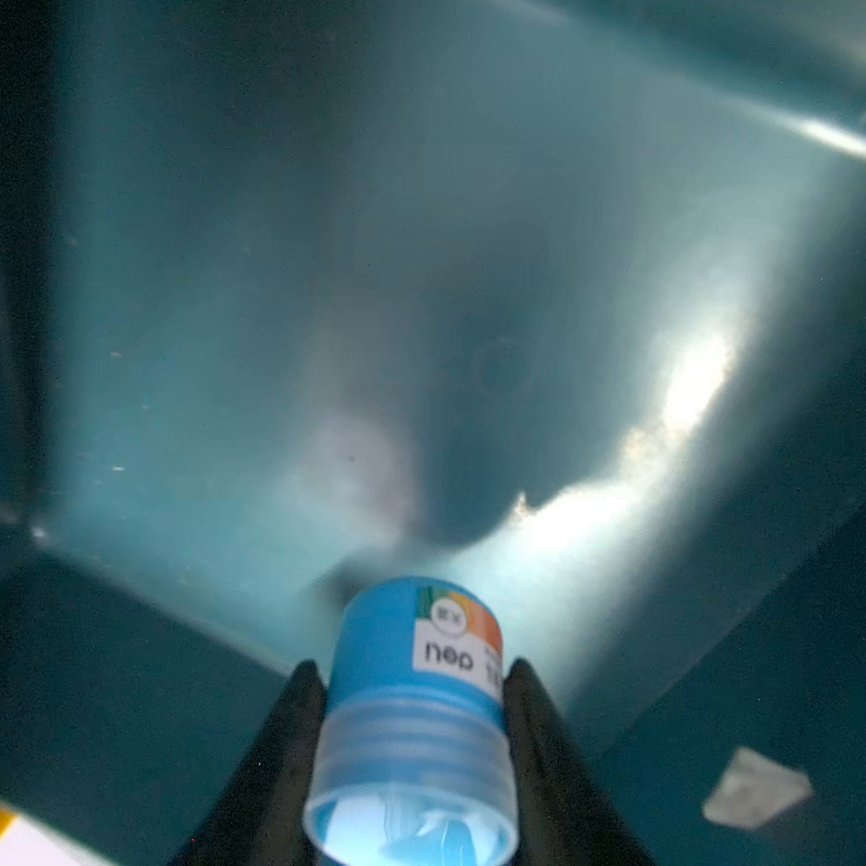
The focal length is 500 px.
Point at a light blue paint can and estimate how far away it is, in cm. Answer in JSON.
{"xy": [413, 771], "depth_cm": 6.0}
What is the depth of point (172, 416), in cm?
12.6
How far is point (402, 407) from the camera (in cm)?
11.1
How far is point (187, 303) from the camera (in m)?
0.110
